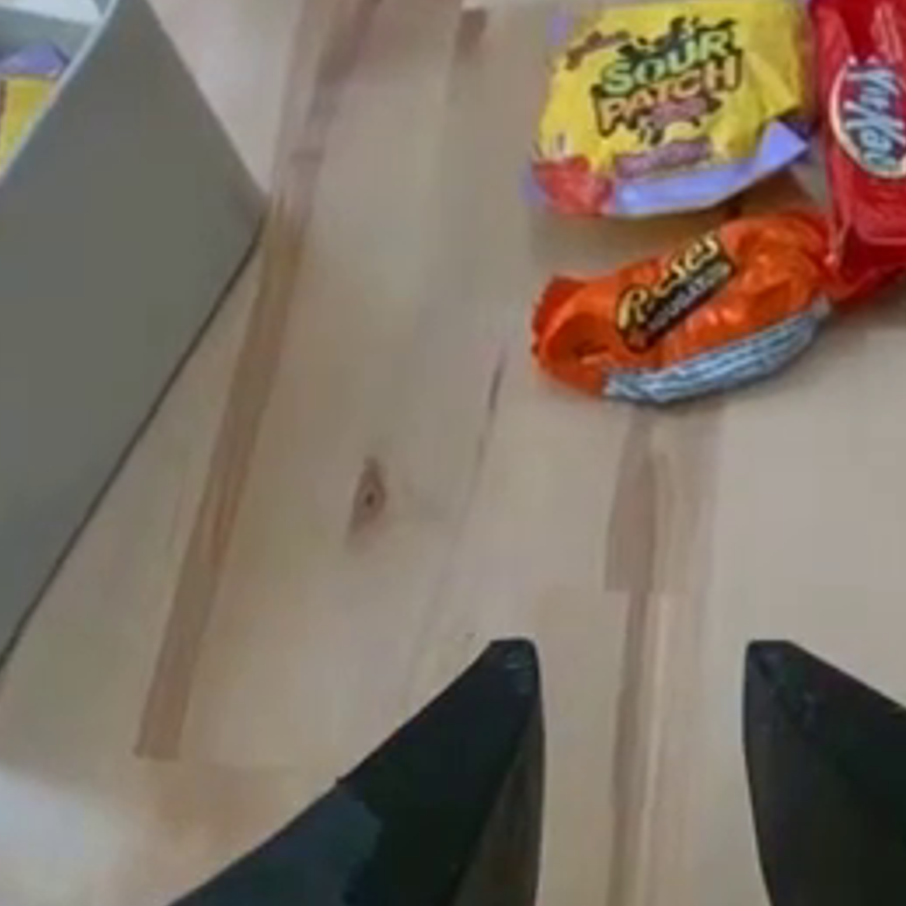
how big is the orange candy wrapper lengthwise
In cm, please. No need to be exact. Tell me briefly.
6 cm, roughly.

